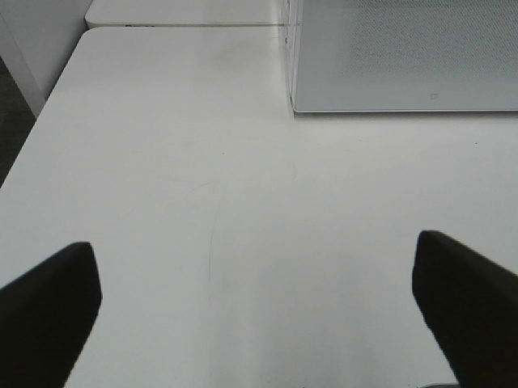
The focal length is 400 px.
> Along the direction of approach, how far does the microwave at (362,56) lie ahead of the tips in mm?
approx. 365 mm
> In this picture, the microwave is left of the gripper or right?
right
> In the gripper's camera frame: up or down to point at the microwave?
up
